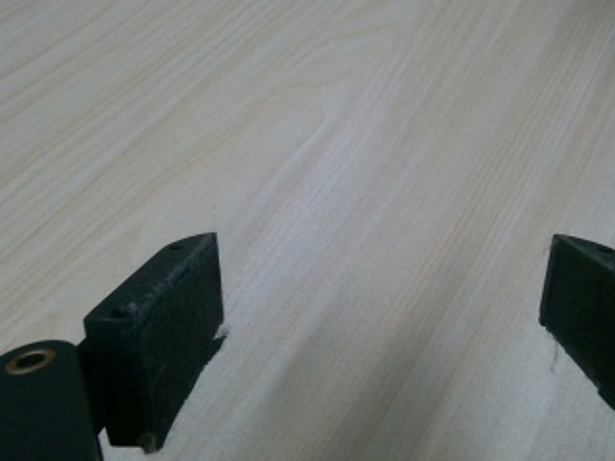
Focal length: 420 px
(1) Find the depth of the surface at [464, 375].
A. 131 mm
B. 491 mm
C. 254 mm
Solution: A
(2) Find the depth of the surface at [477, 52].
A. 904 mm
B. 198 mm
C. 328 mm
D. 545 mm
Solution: B
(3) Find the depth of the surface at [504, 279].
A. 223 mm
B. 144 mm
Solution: B
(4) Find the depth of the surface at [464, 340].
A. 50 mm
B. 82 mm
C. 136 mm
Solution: C
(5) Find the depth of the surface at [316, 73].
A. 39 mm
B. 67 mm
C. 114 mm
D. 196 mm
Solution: D
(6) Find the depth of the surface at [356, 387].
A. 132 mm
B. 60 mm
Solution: A
